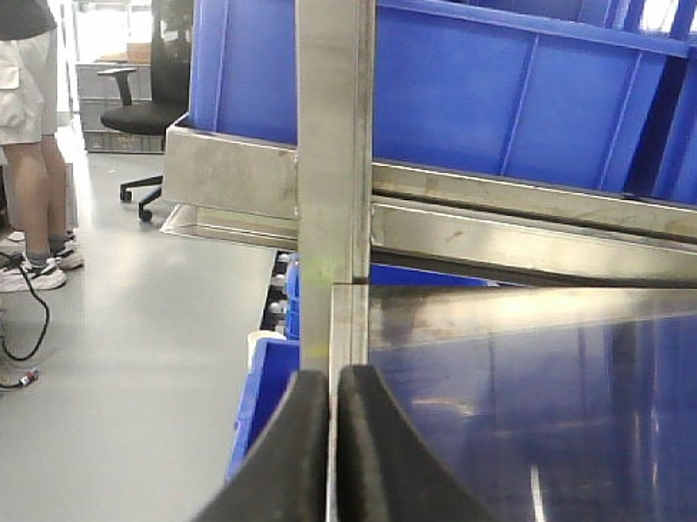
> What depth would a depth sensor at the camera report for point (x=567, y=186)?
0.69 meters.
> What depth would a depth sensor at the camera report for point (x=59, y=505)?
1.47 meters.
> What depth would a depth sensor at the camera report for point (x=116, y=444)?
1.67 meters.
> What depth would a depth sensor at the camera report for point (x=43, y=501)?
1.48 meters.
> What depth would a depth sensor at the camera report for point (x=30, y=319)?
2.31 meters.
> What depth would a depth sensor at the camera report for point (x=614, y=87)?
0.69 meters.
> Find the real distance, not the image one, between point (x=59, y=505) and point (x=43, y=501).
0.04 meters.
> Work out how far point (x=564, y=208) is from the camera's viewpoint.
0.67 meters.
